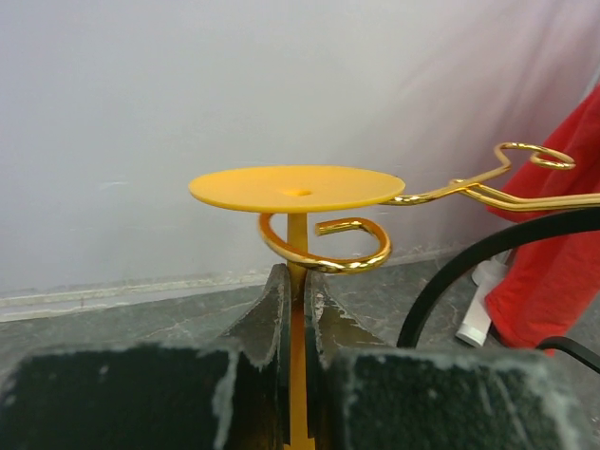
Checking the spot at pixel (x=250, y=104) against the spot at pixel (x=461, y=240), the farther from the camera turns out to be the spot at pixel (x=461, y=240).
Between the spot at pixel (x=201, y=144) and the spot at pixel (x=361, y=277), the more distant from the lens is the spot at pixel (x=361, y=277).
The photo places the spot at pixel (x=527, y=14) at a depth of 17.3in.
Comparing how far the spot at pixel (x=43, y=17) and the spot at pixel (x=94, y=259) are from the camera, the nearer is the spot at pixel (x=43, y=17).
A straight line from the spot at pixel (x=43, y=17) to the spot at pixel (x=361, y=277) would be 17.3in long.
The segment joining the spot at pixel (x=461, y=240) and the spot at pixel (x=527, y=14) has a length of 13.6in.
